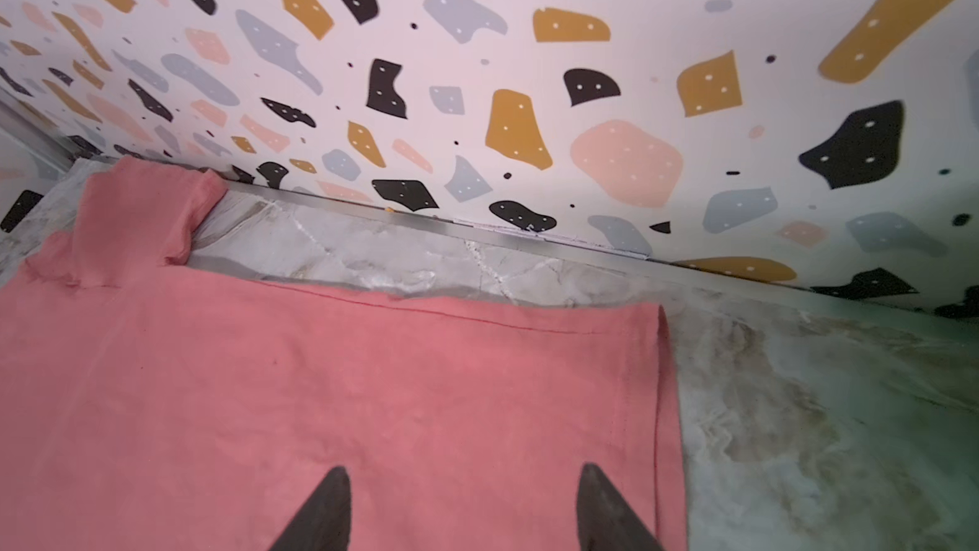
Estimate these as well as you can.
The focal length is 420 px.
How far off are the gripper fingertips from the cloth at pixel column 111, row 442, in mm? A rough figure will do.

326

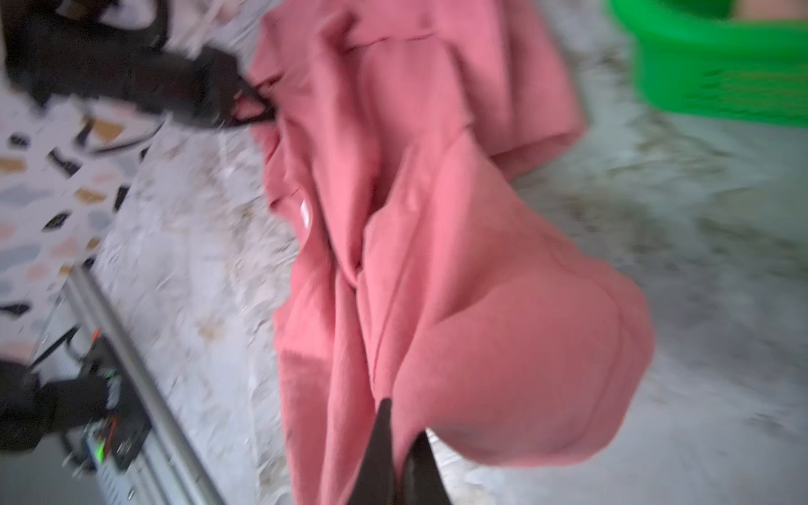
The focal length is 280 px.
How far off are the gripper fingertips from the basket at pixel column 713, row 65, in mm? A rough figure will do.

217

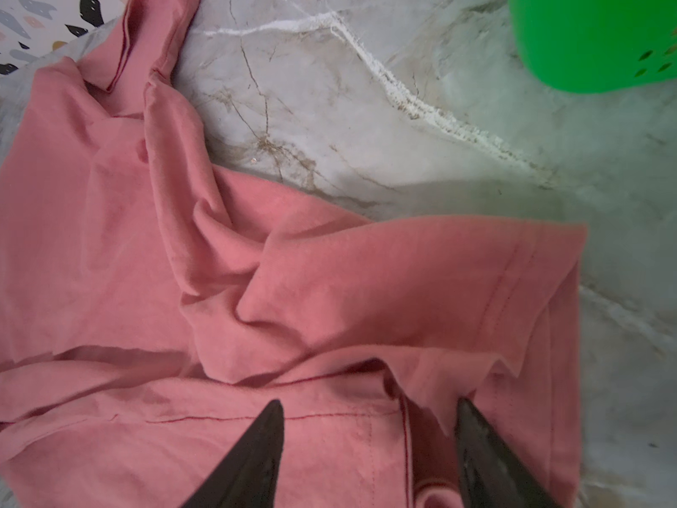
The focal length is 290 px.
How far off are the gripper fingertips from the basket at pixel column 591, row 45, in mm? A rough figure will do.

144

